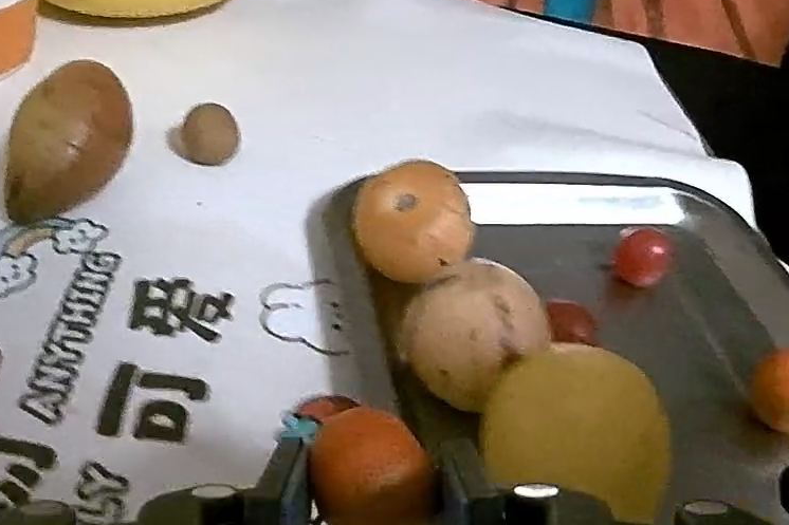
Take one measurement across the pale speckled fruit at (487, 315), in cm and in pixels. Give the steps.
Actual span ≈ 4.7 cm
Edges: (420, 378), (524, 281)
Span in the image = sqrt((524 - 420)^2 + (378 - 281)^2) = 142 px
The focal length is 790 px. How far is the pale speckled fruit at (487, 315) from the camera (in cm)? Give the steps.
Distance = focal length * actual span / span in the image = 790 * 4.7 / 142 = 26.1 cm
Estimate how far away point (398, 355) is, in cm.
27.6
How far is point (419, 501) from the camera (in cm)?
13.7
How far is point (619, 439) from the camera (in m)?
0.197
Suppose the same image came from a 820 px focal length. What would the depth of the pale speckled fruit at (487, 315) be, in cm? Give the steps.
Distance = focal length * actual span / span in the image = 820 * 4.7 / 142 = 27.1 cm
